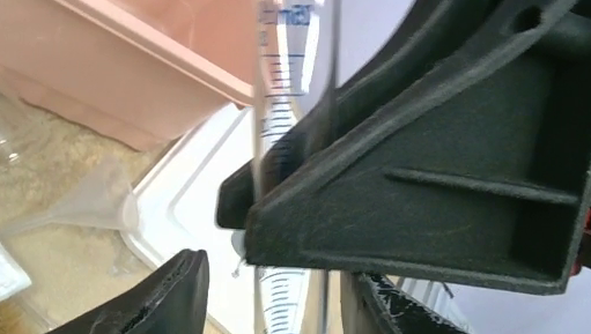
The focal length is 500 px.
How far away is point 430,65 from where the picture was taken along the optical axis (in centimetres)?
14.2

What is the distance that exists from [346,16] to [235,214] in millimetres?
530

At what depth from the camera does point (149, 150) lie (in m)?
0.453

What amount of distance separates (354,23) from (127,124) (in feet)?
1.077

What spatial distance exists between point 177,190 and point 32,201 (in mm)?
119

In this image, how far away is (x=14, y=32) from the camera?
1.023 ft

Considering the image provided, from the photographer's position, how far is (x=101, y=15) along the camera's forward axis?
29.0cm

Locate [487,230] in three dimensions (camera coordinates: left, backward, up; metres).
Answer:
(-0.048, -0.124, -0.016)

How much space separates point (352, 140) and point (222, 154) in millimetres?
401

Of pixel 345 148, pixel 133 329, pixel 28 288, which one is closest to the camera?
pixel 133 329

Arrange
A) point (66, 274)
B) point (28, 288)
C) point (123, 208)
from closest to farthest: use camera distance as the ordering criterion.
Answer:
point (28, 288), point (66, 274), point (123, 208)

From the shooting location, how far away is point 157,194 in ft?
1.395

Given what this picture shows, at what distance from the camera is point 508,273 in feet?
0.395

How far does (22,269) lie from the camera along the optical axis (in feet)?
1.020

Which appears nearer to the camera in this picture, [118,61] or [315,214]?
[315,214]

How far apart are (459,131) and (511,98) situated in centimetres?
1.6

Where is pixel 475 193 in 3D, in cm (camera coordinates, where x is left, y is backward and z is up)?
(-4.4, -12.1, -0.7)

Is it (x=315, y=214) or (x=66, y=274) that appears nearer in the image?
(x=315, y=214)

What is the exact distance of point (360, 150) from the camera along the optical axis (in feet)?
0.357

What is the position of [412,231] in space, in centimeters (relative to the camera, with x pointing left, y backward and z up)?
(-2.8, -11.7, -1.5)

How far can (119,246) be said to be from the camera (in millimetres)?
392

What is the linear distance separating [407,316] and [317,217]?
2.9cm
